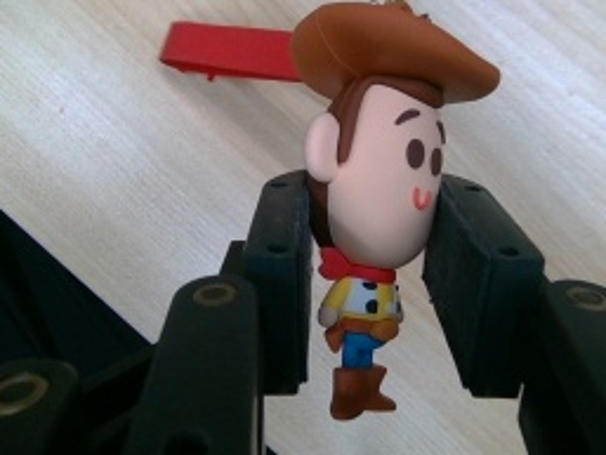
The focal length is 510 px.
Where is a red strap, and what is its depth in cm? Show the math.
Position in the image: (211, 50)
Endpoints: (229, 73), (233, 26)
Apparent size = sqrt((233 - 229)**2 + (73 - 26)**2) = 47 px
True size ~ 1.9 cm
Depth = focal length * true size / apparent size = 510 * 1.9 / 47 = 20.6 cm
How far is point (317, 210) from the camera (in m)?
0.099
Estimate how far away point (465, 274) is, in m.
0.082
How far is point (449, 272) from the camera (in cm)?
9.1
